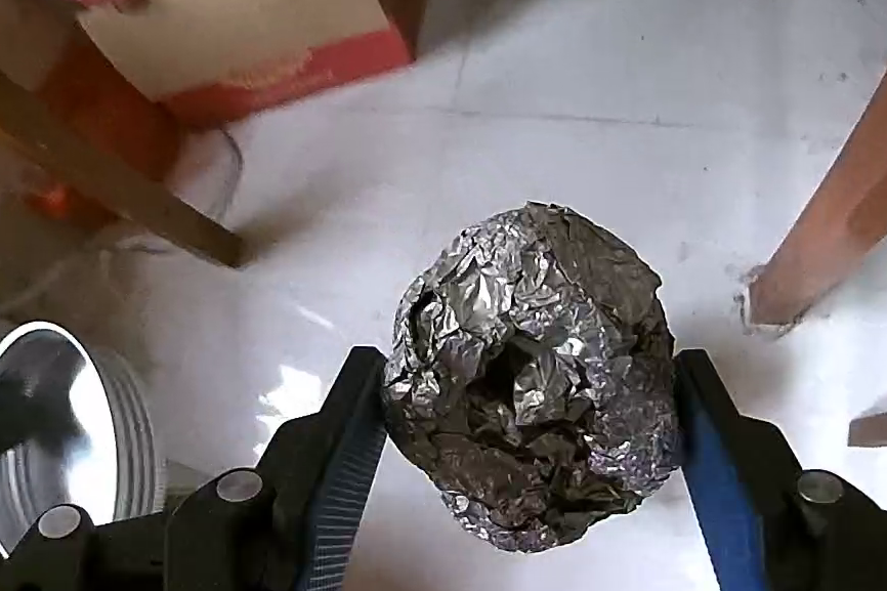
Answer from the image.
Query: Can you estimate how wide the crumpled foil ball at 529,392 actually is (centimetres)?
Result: About 5.4 centimetres
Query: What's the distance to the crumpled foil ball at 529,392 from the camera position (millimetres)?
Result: About 99 millimetres
